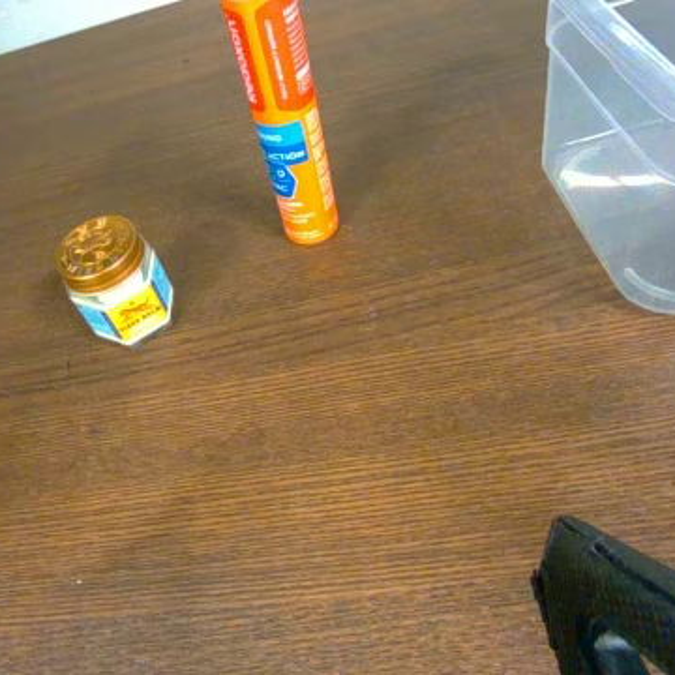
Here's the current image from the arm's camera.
In comparison with the container at (263, 40), is the small jar at (109, 265) positioned left or right in the photo? Answer in JSON.
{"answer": "left"}
Quick question: up or down in the image to get the gripper away from the container at (263, 40)? Answer in JSON.
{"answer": "down"}
